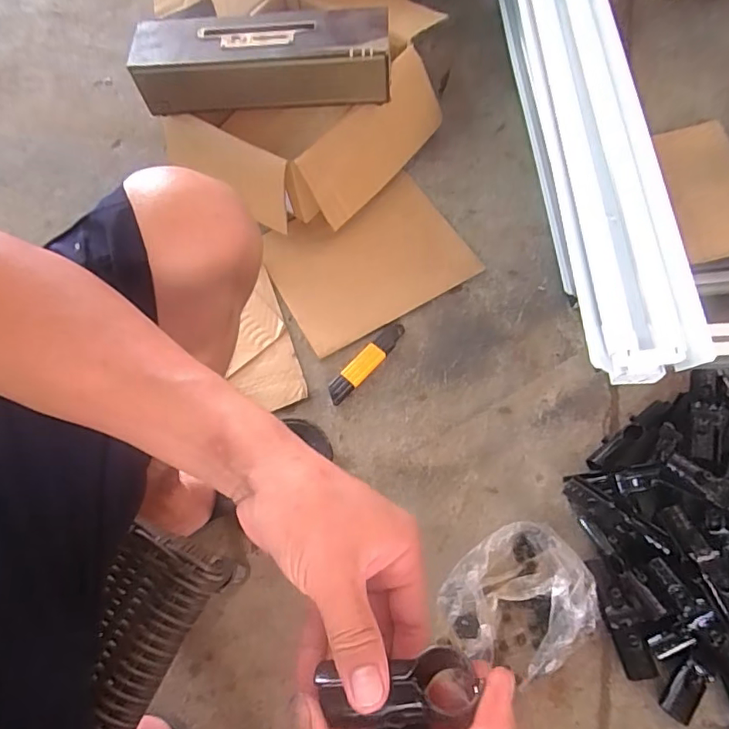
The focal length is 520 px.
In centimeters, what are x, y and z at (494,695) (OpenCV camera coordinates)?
(5.9, 15.0, 23.7)

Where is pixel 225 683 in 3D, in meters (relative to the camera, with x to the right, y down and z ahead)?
(-0.166, 0.383, 0.626)

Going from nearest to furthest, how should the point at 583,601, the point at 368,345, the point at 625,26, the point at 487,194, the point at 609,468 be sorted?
the point at 583,601 < the point at 609,468 < the point at 368,345 < the point at 487,194 < the point at 625,26

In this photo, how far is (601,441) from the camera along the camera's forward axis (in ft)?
2.340

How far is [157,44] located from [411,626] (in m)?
0.877

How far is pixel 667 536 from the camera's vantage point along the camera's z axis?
0.614m

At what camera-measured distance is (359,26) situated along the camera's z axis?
29.62 inches

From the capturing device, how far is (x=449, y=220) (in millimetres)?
880

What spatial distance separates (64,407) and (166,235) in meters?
0.134

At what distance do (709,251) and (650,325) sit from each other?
31.0 cm

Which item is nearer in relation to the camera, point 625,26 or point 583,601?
point 583,601

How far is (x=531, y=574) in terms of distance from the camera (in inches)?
25.47

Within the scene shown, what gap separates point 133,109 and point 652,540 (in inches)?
46.05

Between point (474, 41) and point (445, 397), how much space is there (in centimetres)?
77.6

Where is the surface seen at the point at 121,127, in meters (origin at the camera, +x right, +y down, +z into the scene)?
(-0.477, -0.465, 1.026)

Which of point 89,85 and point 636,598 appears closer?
point 636,598

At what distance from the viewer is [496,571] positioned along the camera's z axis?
0.651m

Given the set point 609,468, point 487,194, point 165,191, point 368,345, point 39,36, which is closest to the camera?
point 165,191

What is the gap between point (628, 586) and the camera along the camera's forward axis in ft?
2.004

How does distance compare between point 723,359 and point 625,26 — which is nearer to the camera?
point 723,359

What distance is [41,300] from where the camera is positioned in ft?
0.986

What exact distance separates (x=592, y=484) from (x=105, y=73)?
124.2 cm

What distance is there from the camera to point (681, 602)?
58.5 cm
